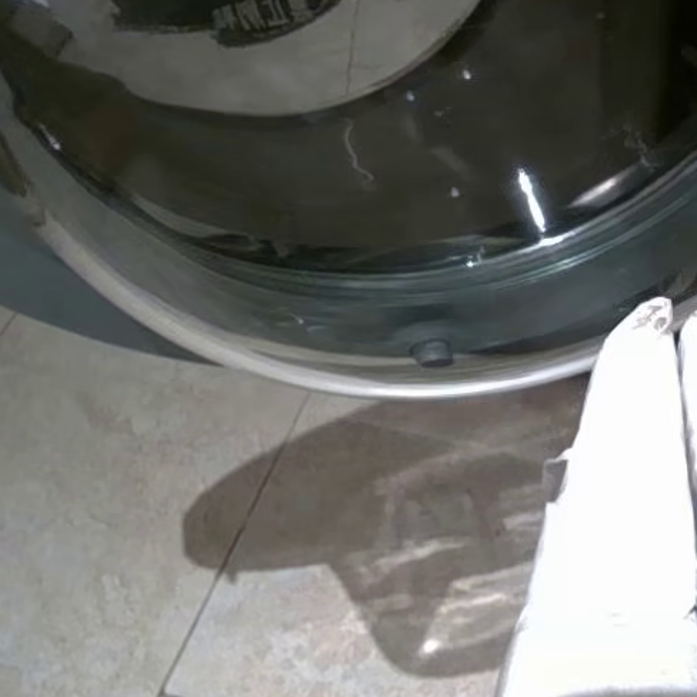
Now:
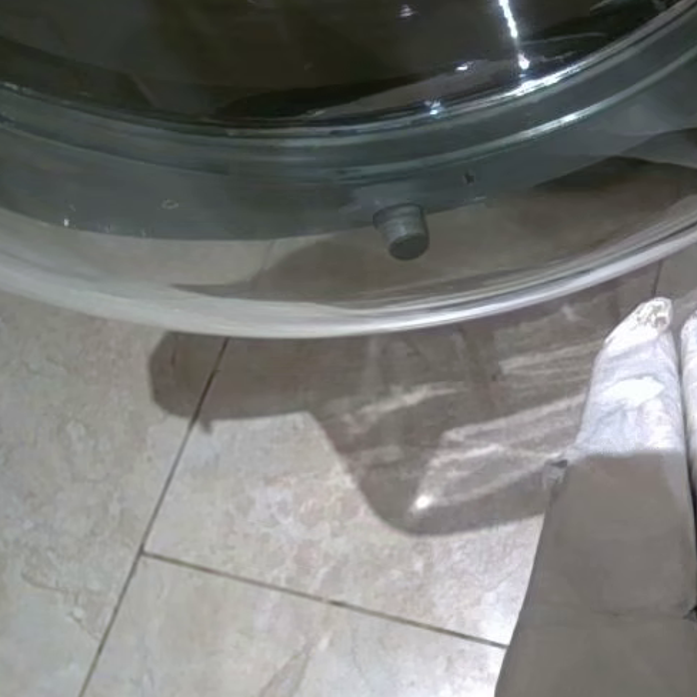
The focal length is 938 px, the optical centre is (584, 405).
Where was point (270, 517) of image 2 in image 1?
[286, 661]
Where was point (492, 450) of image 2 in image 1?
[495, 598]
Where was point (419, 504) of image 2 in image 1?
[426, 648]
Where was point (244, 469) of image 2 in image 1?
[265, 616]
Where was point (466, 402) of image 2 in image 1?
[472, 555]
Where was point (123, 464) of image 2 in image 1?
[152, 612]
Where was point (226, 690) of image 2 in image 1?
out of view
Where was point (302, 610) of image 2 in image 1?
out of view
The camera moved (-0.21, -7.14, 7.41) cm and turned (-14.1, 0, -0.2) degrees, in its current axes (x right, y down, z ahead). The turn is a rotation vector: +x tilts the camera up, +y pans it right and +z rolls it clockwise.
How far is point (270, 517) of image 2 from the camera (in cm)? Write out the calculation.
Same point in image 1: (286, 661)
Lens distortion: small
Corrected for the turn = (286, 661) rotated by (14.1, 0, 0.2) degrees = (296, 423)
Shift in y = 423 - 517 = -94 px
Pixels from centre = 423 - 405 = 18 px
Depth = (focal length × move down - pixels from centre × move ahead) / shift = (938 × (-7.14) - 18 × 7.41) / (-94) = (-6697.32 - 133.38) / (-94) = -6830.7 / (-94) = 72.7 cm
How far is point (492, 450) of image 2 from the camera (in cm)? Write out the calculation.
Same point in image 1: (495, 598)
Lens distortion: small
Corrected for the turn = (495, 598) rotated by (14.1, 0, 0.2) degrees = (496, 364)
Shift in y = 364 - 450 = -86 px
Pixels from centre = 364 - 405 = -41 px
Depth = (focal length × move down - pixels from centre × move ahead) / shift = (938 × (-7.14) - (-41) × 7.41) / (-86) = (-6697.32 - (-303.81)) / (-86) = -6393.51 / (-86) = 74.3 cm
